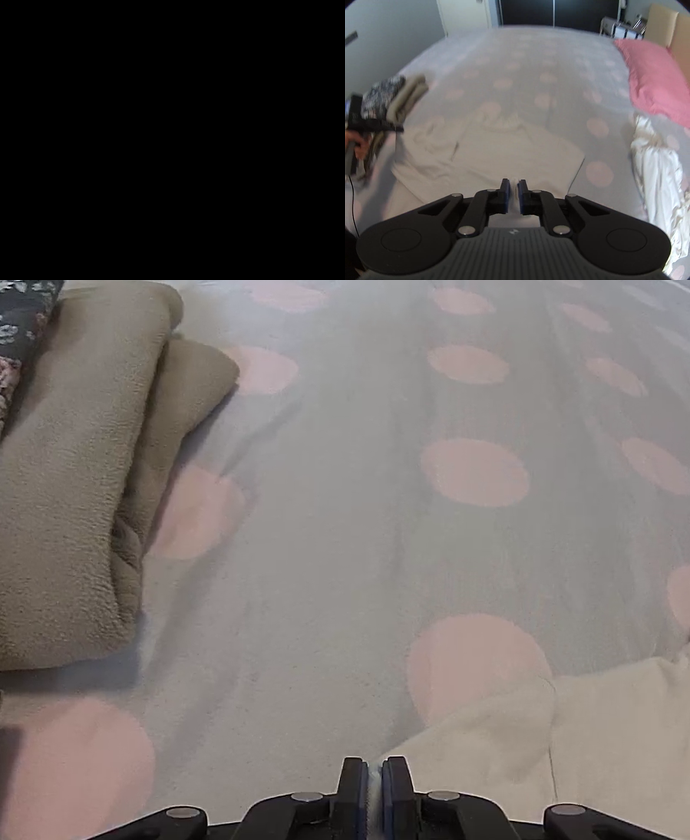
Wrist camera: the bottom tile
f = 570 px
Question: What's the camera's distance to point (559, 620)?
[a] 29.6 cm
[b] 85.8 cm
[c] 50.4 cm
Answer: a

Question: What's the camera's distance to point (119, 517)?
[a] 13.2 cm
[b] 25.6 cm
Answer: b

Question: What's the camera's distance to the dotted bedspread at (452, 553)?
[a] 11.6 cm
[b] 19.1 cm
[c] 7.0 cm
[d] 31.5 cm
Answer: d

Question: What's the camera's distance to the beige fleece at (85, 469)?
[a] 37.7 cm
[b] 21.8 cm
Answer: b

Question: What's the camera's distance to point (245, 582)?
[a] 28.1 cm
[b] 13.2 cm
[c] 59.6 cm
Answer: a

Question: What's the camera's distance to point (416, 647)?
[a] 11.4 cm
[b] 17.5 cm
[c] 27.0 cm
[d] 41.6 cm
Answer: c

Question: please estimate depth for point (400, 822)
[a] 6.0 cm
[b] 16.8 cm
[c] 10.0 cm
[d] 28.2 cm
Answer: c

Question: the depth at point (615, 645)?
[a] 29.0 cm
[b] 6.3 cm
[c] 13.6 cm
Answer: a

